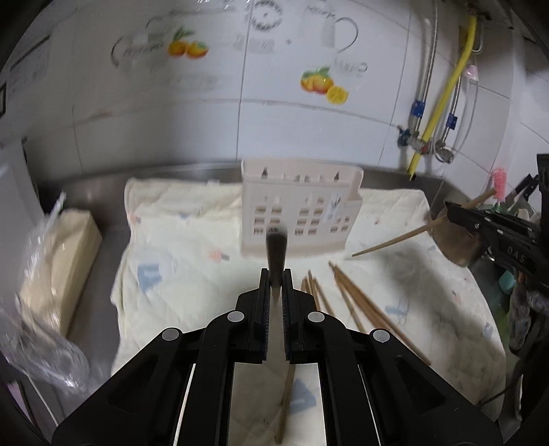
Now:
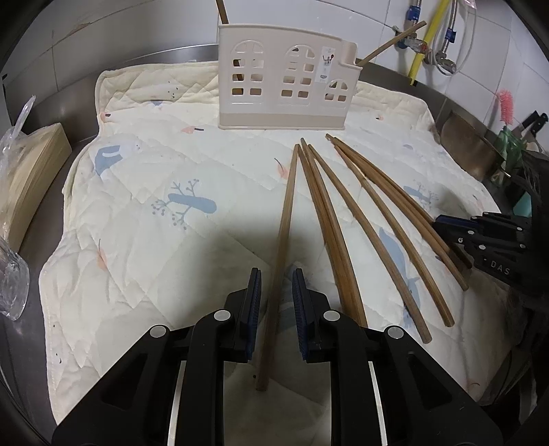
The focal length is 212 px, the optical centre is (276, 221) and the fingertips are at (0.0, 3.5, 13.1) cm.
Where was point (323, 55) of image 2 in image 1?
[331, 200]
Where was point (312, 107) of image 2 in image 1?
[319, 239]
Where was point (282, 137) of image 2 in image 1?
[293, 267]
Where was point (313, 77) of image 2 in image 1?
[322, 218]
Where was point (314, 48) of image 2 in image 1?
[324, 196]
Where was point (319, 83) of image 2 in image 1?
[326, 221]
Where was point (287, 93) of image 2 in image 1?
[299, 231]
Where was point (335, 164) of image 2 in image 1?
[332, 295]
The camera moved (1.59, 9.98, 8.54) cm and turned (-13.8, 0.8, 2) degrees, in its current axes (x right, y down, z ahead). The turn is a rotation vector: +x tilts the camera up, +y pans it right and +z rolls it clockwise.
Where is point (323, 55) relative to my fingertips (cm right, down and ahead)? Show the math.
Same point in image 1: (331, 200)
Lens distortion: too large to triangulate
Estimated depth ≈ 19.5 cm
Right of the camera ≈ 5.7 cm
Down from the camera ≈ -20.3 cm
Offset = (right, down, depth) − fingertips = (5.7, -20.3, 19.5) − (0.0, 3.5, 13.1) = (5.7, -23.8, 6.4) cm
Between the fingers? no
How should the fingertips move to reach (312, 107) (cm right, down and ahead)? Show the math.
Same point in image 1: (319, 239)
Lens distortion: too large to triangulate
Estimated depth ≈ 25.7 cm
Right of the camera ≈ 4.9 cm
Down from the camera ≈ -15.6 cm
Offset = (right, down, depth) − fingertips = (4.9, -15.6, 25.7) − (0.0, 3.5, 13.1) = (4.9, -19.1, 12.6) cm
Between the fingers? no
